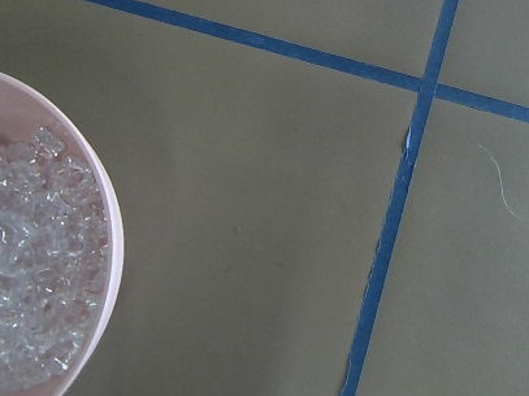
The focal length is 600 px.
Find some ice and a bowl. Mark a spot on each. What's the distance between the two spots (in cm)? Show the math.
Ice: pixel (13, 253), depth: about 33.9 cm
Bowl: pixel (8, 109), depth: about 33.8 cm
Offset in the image plane: about 8.2 cm
Depth offset = 33.9 - 33.8 = 0.1 cm
Total distance = sqrt(offset in the image plane^2 + depth offset^2) = sqrt(8.2^2 + 0.1^2) = 8.2 cm
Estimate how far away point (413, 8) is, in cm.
41.5
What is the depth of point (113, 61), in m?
0.405
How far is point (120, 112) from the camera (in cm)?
39.9
